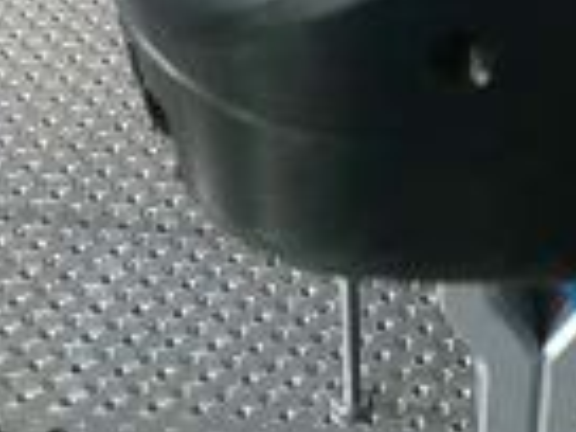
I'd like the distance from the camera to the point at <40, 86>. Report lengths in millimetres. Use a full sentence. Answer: The point at <40, 86> appears at a camera distance of 783 millimetres.
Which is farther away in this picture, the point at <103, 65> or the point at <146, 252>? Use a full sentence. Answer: Between the point at <103, 65> and the point at <146, 252>, the greater distance from the camera belongs to the point at <103, 65>.
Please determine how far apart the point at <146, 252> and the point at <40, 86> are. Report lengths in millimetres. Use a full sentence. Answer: The distance of the point at <146, 252> from the point at <40, 86> is about 159 millimetres.
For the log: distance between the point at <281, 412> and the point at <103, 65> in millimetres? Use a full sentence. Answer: The direct distance between the point at <281, 412> and the point at <103, 65> works out to 291 millimetres.
